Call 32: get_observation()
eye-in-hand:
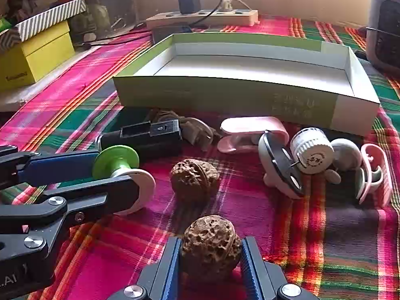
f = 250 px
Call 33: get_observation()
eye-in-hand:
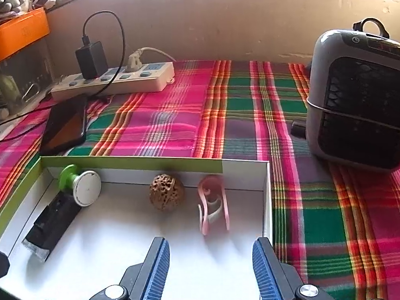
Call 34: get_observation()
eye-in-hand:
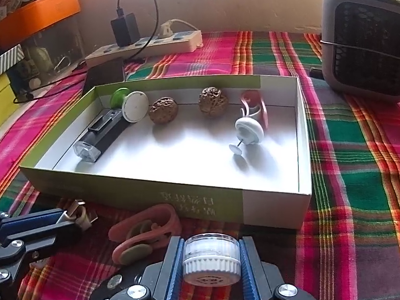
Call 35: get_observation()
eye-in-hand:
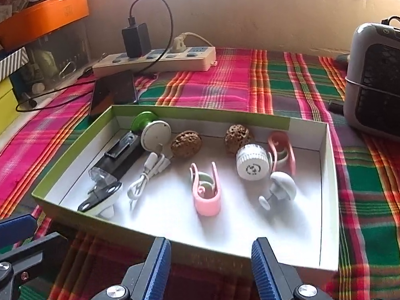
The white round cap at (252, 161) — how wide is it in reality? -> ~27mm
